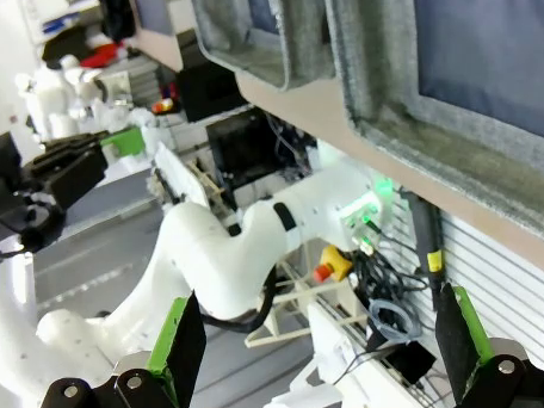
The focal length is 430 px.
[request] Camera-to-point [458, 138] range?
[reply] 0.38 m
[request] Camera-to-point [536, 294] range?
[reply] 0.54 m
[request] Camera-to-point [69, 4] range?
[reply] 4.47 m
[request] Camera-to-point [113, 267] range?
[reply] 4.13 m
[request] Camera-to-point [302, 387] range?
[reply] 1.04 m
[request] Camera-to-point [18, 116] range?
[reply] 4.88 m
